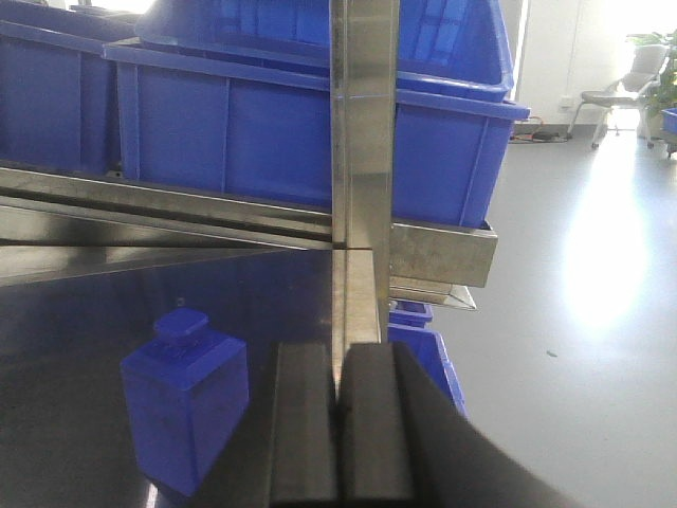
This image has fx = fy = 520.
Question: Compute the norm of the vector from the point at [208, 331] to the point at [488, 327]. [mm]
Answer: 1740 mm.

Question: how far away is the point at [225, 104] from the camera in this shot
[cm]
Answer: 57.9 cm.

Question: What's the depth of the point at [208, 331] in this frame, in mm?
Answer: 266 mm.

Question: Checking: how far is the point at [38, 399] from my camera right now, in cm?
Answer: 35.5 cm.

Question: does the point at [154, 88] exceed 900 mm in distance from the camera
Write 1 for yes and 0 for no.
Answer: 0

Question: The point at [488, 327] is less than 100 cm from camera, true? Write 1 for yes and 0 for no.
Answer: 0

